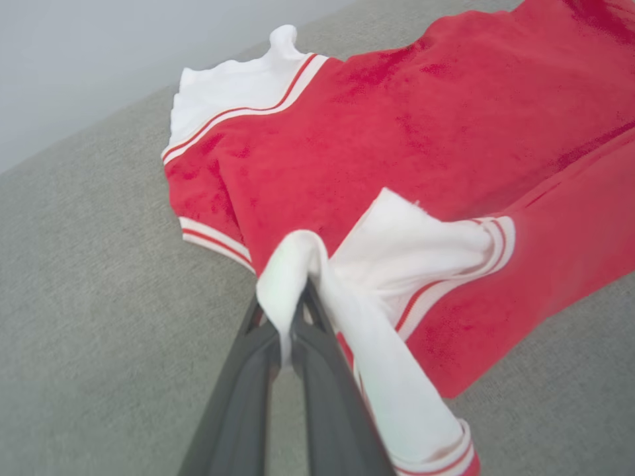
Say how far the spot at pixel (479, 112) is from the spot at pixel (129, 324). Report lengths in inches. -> I get 11.5 in.
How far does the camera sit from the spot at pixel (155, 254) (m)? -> That's 0.230 m.
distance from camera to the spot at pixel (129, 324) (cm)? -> Close to 21.1 cm.
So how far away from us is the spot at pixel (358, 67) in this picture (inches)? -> The depth is 10.2 in.
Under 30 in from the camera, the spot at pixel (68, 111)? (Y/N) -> Y
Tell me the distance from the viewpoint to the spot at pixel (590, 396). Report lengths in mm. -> The depth is 191 mm.
